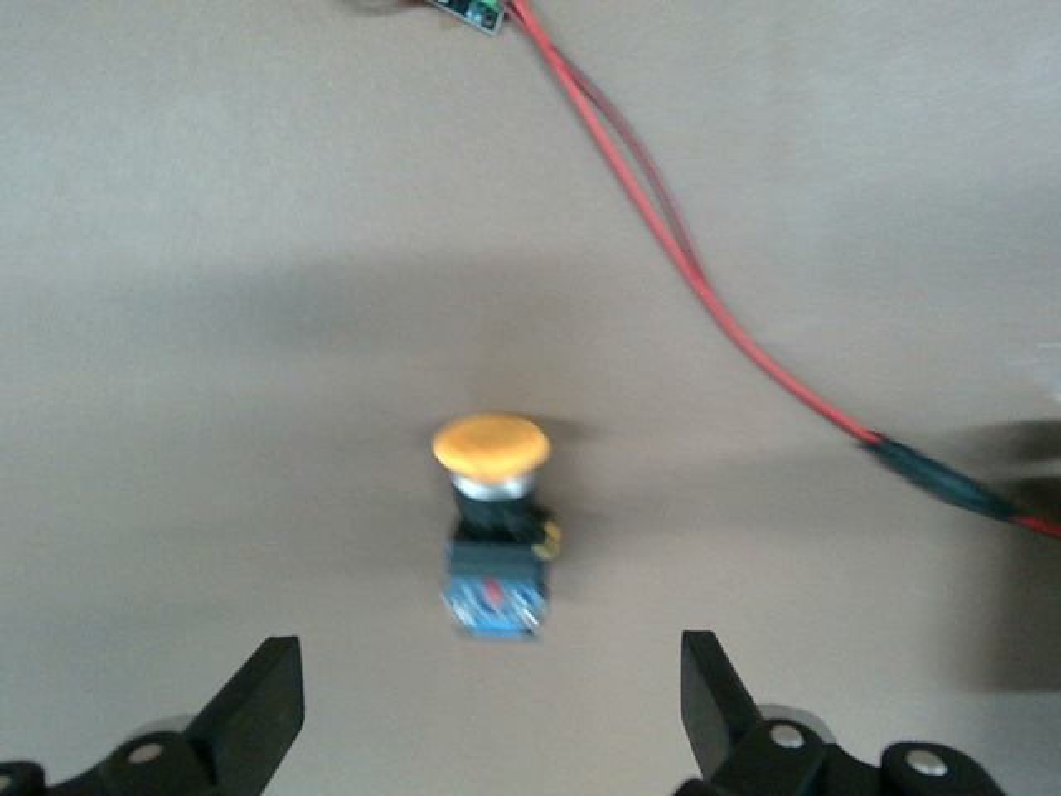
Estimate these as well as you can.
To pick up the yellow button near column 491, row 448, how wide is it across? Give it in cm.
4.0 centimeters

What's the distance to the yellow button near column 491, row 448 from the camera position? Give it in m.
0.219 meters

